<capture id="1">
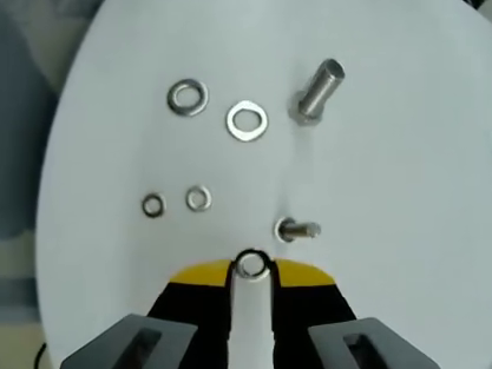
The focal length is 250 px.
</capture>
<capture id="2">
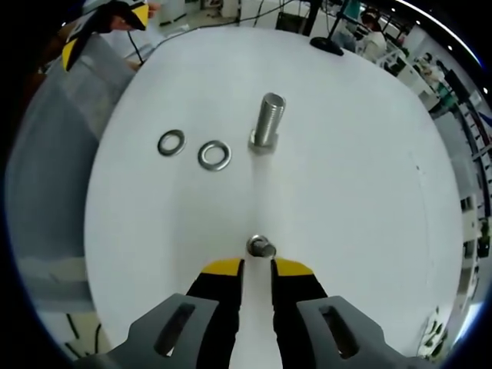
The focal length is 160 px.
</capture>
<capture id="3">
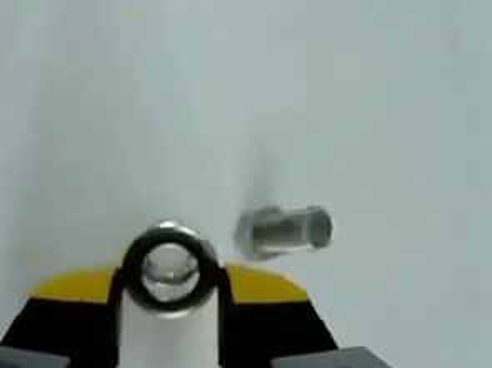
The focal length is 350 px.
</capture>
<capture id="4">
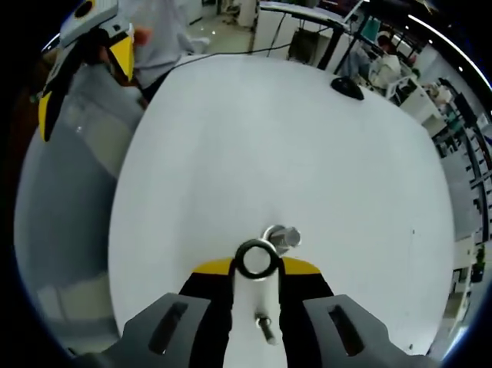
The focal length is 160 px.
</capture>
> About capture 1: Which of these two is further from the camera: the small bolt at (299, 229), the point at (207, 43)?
the point at (207, 43)
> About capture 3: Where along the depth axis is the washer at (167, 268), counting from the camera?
18.7 cm
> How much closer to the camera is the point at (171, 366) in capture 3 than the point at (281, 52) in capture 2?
8.0 cm
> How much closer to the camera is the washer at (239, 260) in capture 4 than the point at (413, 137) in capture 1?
11.5 cm
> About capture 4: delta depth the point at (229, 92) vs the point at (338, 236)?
7.1 cm
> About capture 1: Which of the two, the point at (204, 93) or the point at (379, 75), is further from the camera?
the point at (379, 75)
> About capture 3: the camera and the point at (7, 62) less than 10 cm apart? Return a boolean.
false
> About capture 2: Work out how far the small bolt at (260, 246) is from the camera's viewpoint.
13.8 cm
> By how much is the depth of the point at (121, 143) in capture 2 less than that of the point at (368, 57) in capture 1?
7.8 cm
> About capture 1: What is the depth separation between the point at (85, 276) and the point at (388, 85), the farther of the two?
6.8 cm
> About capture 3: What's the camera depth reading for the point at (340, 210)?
22.9 cm
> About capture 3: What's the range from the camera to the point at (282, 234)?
16.0 cm
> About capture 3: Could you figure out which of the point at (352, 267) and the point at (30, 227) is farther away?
the point at (352, 267)
